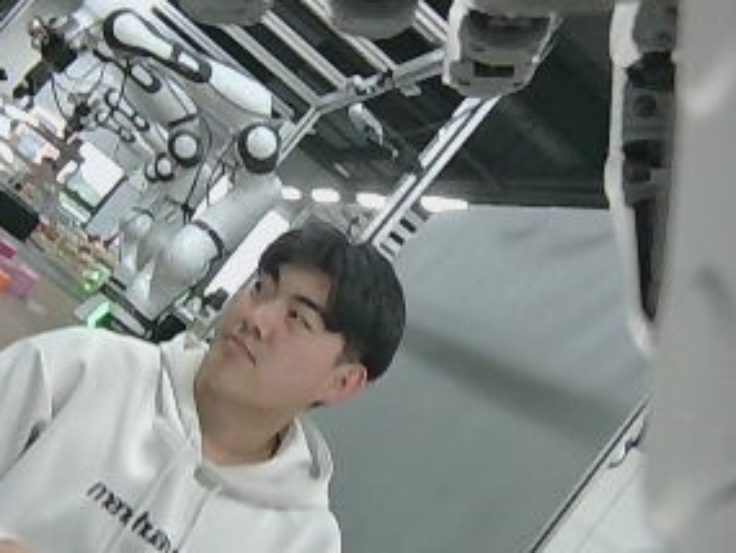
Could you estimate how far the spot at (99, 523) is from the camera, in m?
About 1.34 m

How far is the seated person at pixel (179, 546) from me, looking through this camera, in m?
About 1.37 m

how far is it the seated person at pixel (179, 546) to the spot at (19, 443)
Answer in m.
About 0.22 m

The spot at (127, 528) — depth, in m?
About 1.35 m

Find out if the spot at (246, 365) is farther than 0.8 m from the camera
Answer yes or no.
Yes

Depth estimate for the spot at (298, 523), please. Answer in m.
About 1.46 m

